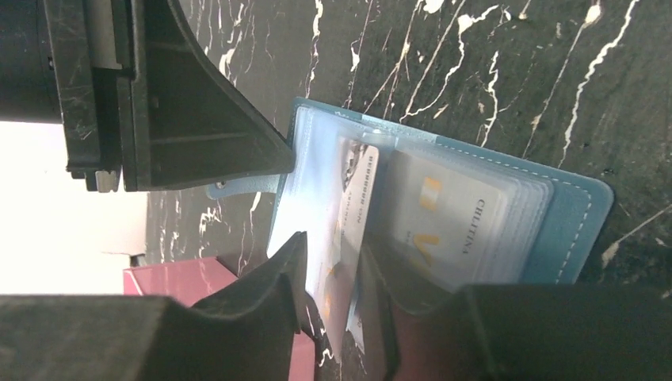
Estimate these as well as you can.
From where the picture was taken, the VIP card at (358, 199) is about 14 cm away.
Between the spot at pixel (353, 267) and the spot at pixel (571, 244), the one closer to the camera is the spot at pixel (571, 244).
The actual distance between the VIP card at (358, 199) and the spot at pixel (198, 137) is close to 8 cm.
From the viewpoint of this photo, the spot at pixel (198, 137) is 16 cm away.
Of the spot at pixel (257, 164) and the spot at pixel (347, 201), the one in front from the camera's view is the spot at pixel (347, 201).
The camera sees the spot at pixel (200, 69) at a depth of 15 cm.
